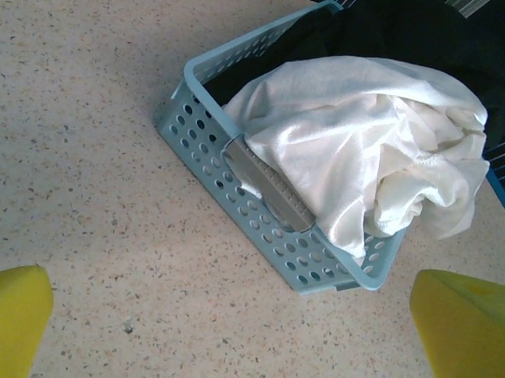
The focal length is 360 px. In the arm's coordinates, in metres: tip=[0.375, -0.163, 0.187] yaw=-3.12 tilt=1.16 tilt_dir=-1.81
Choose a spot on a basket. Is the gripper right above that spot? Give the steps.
Basket: pixel (197, 128)
Going straight down, the gripper lands at: (84, 352)
Offset right in the picture ≈ 0.039 m
Offset up in the picture ≈ 0.149 m
Picture right, in the arm's axes = (cos(yaw), sin(yaw)) = (cos(-3.12), sin(-3.12)) = (-1.000, -0.022)
Picture up, in the arm's axes = (-sin(yaw), cos(yaw)) = (0.022, -1.000)
Move = offset right * picture right + offset up * picture up = 0.039 * (-1.000, -0.022) + 0.149 * (0.022, -1.000) = (-0.036, -0.150) m
Target = tip + move = (0.375, -0.163) + (-0.036, -0.150) = (0.339, -0.313) m
Length of the move = sqrt((-0.036)^2 + (-0.150)^2) = 0.154 m
Lined up (within 0.02 m)? 0.154 >= 0.02, so no
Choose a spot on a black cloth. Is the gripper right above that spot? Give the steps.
Black cloth: pixel (413, 30)
Going straight down, the gripper lands at: (84, 352)
Offset right in the picture ≈ 0.203 m
Offset up in the picture ≈ 0.260 m
Picture right, in the arm's axes = (cos(yaw), sin(yaw)) = (cos(-3.12), sin(-3.12)) = (-1.000, -0.022)
Picture up, in the arm's axes = (-sin(yaw), cos(yaw)) = (0.022, -1.000)
Move = offset right * picture right + offset up * picture up = 0.203 * (-1.000, -0.022) + 0.260 * (0.022, -1.000) = (-0.197, -0.264) m
Target = tip + move = (0.375, -0.163) + (-0.197, -0.264) = (0.178, -0.427) m
Length of the move = sqrt((-0.197)^2 + (-0.264)^2) = 0.329 m
Lined up (within 0.02 m)? 0.329 >= 0.02, so no
